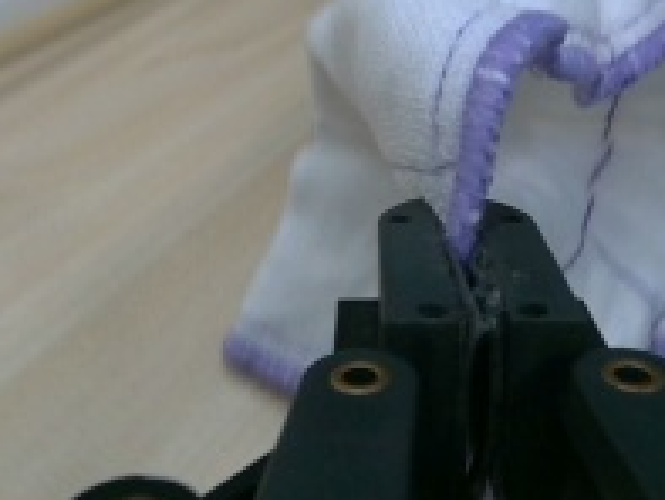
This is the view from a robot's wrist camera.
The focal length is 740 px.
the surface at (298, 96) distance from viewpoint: 0.27 m
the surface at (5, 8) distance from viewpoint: 0.27 m
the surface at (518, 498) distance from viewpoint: 0.08 m
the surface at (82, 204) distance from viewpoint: 0.24 m
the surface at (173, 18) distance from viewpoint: 0.30 m
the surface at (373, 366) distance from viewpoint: 0.07 m
